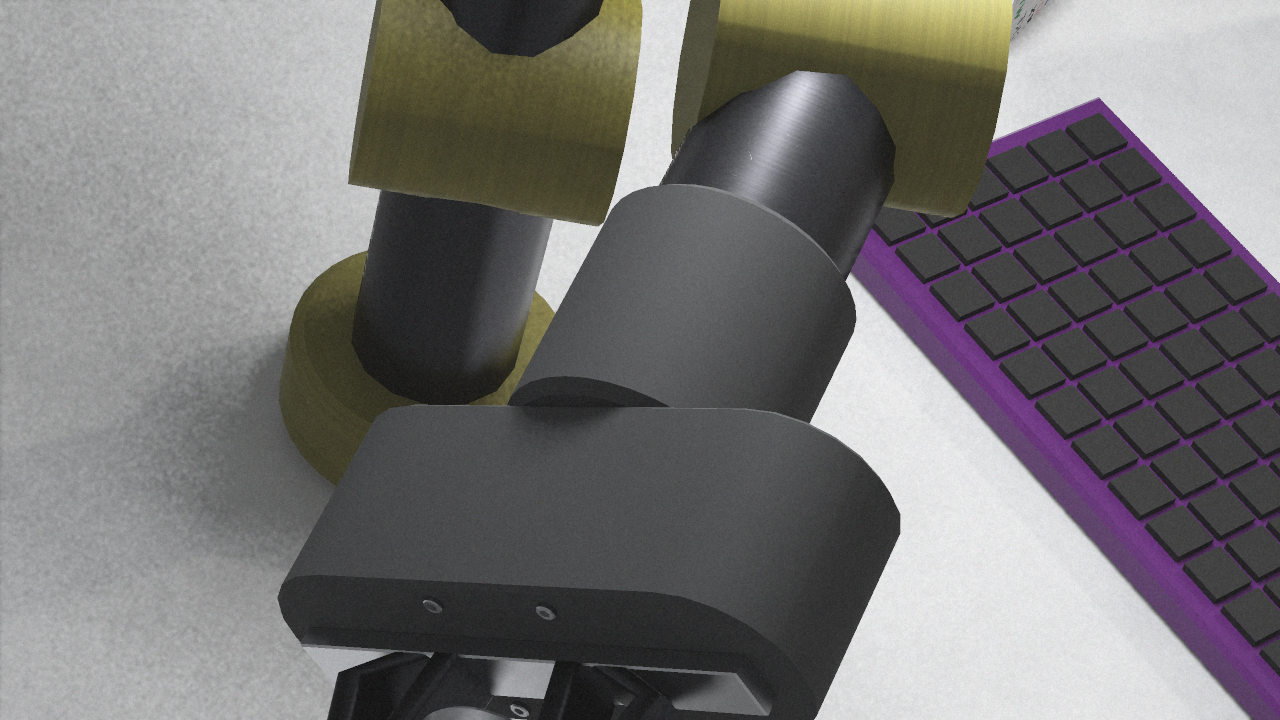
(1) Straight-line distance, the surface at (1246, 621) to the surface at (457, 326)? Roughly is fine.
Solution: 27 cm.
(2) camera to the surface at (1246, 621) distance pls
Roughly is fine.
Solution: 117 cm.
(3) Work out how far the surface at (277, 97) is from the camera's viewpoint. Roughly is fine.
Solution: 126 cm.
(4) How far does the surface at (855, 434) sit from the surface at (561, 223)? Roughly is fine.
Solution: 13 cm.
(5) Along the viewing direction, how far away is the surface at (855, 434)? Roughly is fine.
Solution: 121 cm.
